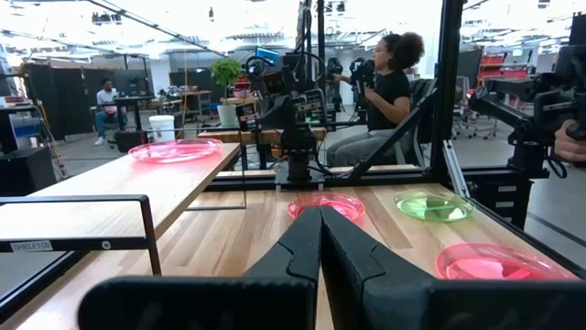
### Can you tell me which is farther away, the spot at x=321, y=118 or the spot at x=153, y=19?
spot at x=153, y=19

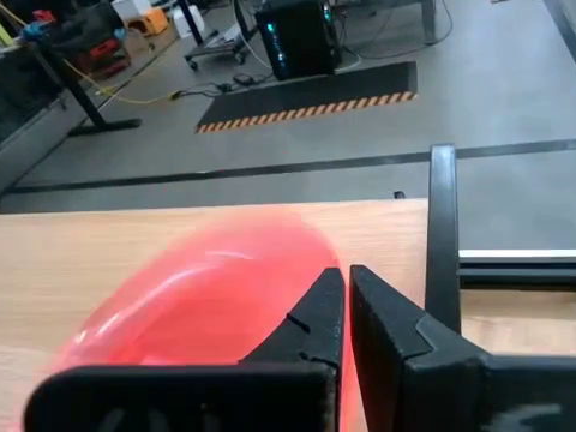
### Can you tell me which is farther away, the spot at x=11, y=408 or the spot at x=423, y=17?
spot at x=423, y=17

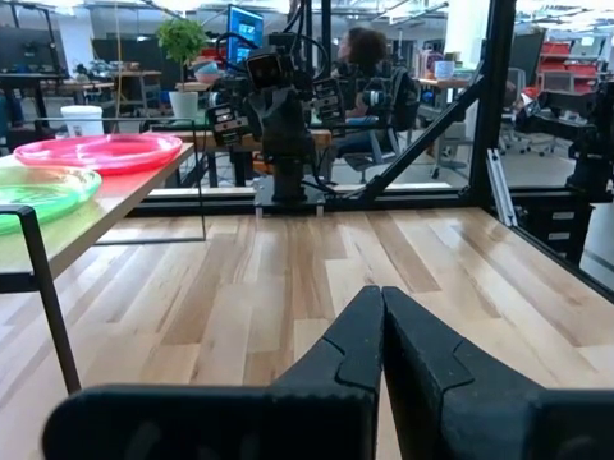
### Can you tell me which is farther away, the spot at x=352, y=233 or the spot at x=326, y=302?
spot at x=352, y=233

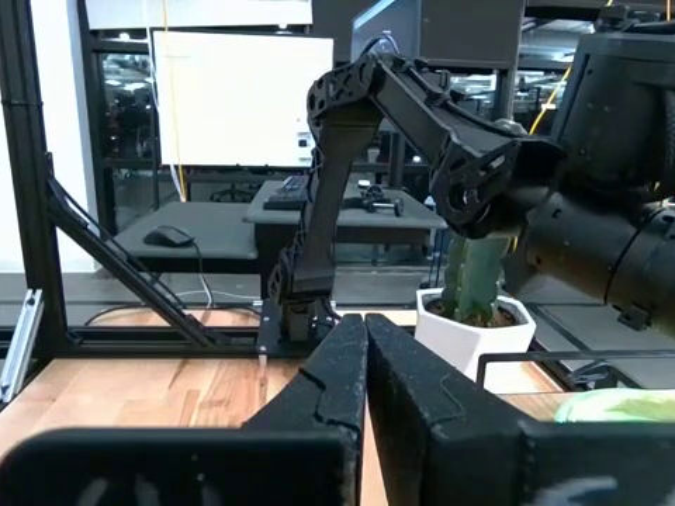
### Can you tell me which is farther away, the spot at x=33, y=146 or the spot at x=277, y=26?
spot at x=277, y=26

